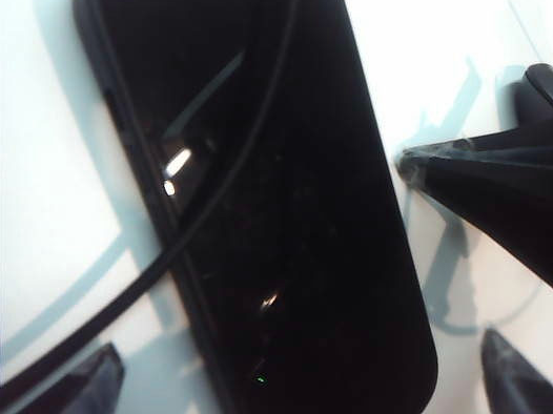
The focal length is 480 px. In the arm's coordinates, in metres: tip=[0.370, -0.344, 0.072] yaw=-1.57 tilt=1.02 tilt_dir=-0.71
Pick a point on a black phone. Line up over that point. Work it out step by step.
Black phone: at (297, 280)
Going straight down, the gripper lands at: (211, 333)
Error right in the image: about 0.025 m
Error up in the image: about 0.012 m
Image right, in the arm's axes = (cos(yaw), sin(yaw)) = (cos(-1.57), sin(-1.57)) = (0.001, -1.000)
Image up, in the arm's axes = (-sin(yaw), cos(yaw)) = (1.000, 0.001)
Move = error right * image right + error up * image up = 0.025 * (0.001, -1.000) + 0.012 * (1.000, 0.001) = (0.012, -0.025) m
Goal = tip + move = (0.370, -0.344) + (0.012, -0.025) = (0.382, -0.369) m
Distance to move = sqrt(0.012^2 + (-0.025)^2) = 0.028 m
Already lined up (within 0.02 m)? 0.028 >= 0.02, so no
